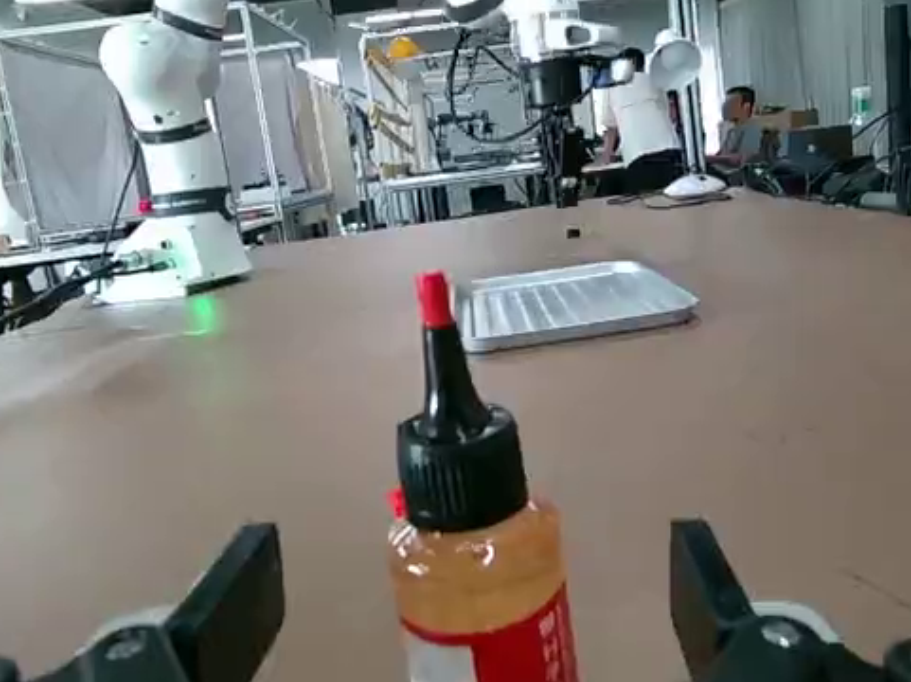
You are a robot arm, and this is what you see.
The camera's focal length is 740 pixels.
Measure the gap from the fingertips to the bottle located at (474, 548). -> 3.2 centimeters.
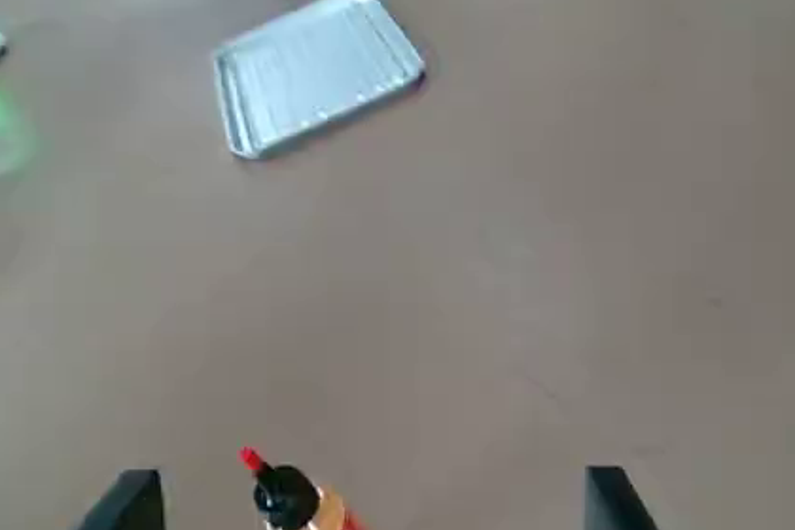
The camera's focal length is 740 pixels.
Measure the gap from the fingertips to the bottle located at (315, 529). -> 16.0 centimeters.
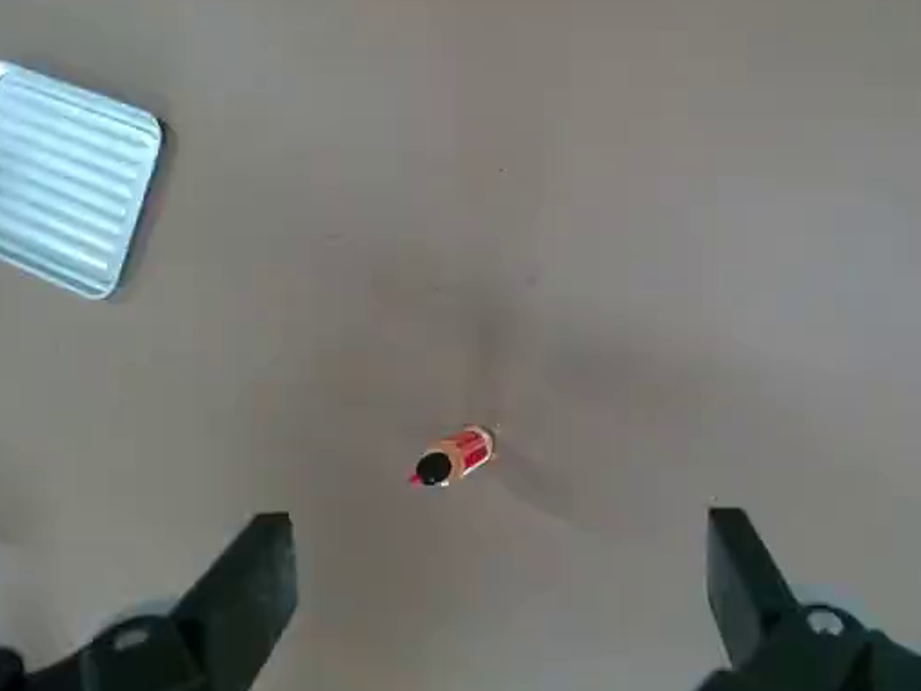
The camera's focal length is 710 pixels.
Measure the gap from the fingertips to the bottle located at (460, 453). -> 40.2 centimeters.
